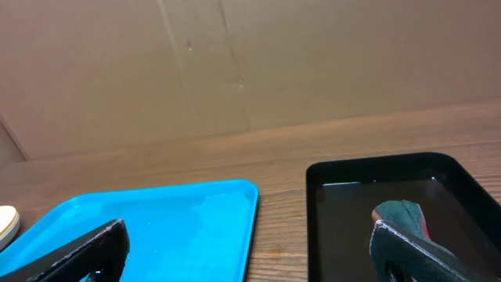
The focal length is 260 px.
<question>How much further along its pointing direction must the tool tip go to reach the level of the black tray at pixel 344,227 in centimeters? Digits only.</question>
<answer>16.7</answer>
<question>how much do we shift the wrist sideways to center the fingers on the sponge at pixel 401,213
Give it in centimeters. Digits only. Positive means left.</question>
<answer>-16.5</answer>
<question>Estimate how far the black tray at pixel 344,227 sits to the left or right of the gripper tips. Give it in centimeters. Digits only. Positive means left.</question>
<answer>-11.8</answer>
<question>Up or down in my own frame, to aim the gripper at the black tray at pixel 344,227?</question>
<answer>down</answer>
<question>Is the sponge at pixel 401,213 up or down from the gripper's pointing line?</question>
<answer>down</answer>
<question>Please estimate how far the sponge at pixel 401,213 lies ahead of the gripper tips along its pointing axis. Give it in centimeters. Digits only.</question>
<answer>14.5</answer>
